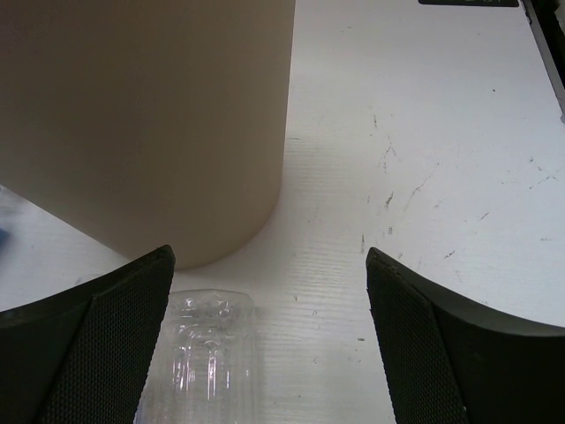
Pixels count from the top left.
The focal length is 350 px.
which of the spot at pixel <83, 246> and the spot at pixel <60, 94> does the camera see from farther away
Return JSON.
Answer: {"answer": "spot at pixel <83, 246>"}
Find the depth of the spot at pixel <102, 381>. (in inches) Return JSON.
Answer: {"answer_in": 4}
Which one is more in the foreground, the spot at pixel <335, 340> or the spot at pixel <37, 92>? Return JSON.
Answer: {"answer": "spot at pixel <37, 92>"}
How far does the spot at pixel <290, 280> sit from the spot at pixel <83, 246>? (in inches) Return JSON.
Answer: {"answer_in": 6}
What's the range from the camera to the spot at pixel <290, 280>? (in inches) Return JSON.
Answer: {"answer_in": 10}
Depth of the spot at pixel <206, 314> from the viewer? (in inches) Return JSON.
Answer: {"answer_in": 9}
